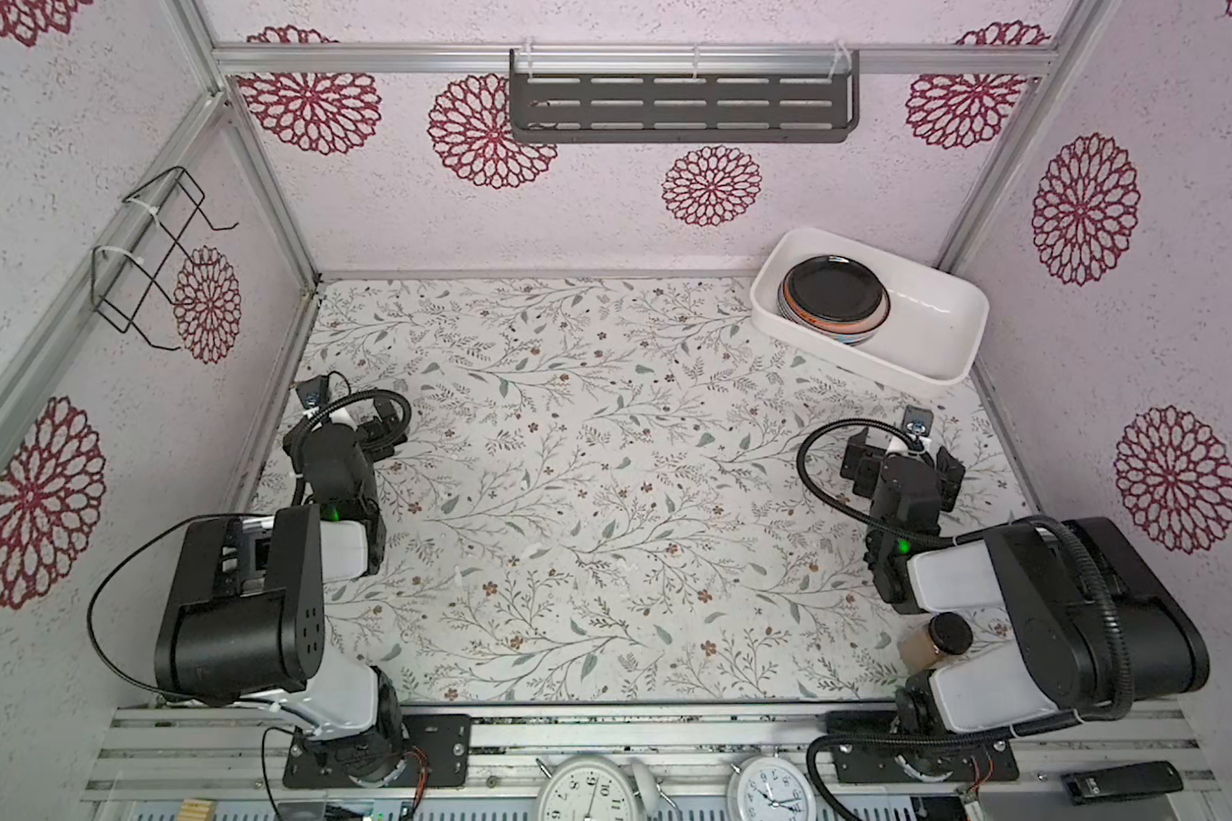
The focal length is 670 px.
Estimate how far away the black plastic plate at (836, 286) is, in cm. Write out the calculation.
Opposite edges: (788, 276), (883, 297)
True size: about 15.8 cm
Size in the image = sqrt((883 - 788)^2 + (297 - 276)^2) = 97 px
Distance = focal length * true size / size in the image = 670 * 15.8 / 97 = 109.1 cm
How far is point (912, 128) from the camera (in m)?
1.073
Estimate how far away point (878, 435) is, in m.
1.028
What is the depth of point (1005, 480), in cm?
98.0
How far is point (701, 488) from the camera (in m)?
0.968
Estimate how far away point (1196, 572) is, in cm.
76.4
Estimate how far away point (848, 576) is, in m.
0.887
